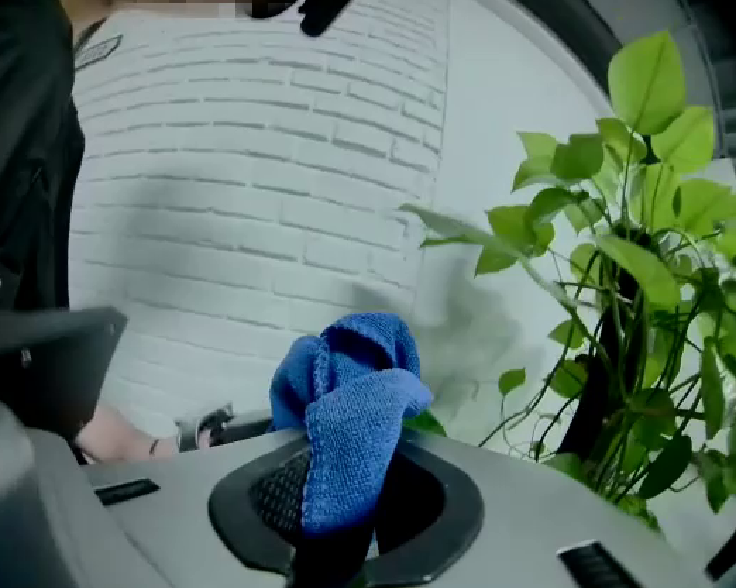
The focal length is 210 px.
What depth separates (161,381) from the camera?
0.332 meters

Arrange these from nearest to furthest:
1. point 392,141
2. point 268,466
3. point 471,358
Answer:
1. point 268,466
2. point 392,141
3. point 471,358

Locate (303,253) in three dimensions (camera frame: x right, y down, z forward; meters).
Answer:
(-0.124, -0.081, 0.403)

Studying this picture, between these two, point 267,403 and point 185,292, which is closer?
point 185,292

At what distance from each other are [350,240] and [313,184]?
0.449 feet

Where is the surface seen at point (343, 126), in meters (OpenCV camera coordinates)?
(-0.047, -0.368, 0.403)

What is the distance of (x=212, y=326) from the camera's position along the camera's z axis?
36.3cm

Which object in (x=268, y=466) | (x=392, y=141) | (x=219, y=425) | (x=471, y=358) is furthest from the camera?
(x=471, y=358)

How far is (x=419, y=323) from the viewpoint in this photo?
47.8 centimetres

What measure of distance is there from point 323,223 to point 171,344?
0.416 meters

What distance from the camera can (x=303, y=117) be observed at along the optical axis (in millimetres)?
380

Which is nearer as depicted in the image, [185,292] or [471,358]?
[185,292]

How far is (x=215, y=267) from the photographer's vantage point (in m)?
0.358

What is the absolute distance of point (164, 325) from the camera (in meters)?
0.332

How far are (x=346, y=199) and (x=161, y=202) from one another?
395mm

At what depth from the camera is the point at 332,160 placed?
403 mm

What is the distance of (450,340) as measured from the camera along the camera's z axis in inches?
19.81

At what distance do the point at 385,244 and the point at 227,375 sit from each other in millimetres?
437

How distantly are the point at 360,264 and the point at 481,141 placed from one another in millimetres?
491

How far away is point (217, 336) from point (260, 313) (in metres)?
0.104

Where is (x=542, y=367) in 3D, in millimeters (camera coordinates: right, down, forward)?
(619, 244, 619)

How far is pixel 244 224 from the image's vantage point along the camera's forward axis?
36.9 centimetres

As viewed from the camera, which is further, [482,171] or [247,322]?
[482,171]
